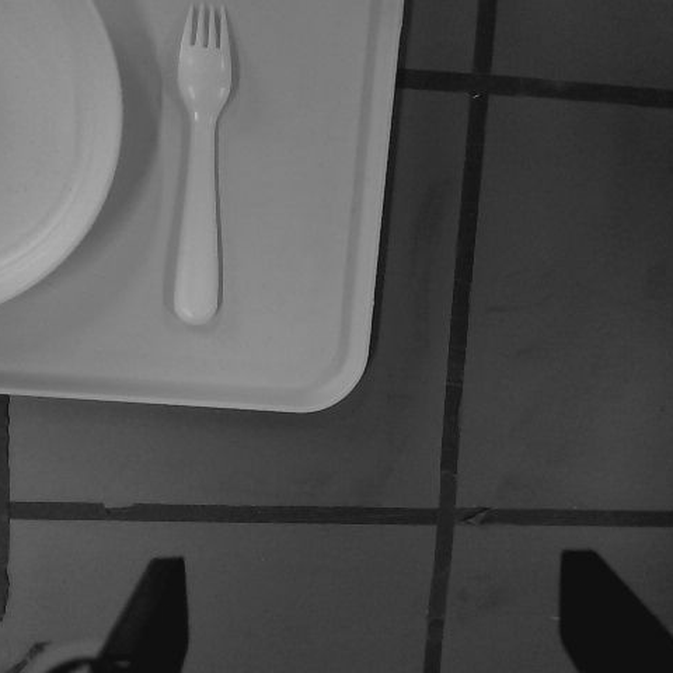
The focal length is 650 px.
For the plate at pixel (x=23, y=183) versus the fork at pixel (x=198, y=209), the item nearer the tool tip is the fork.
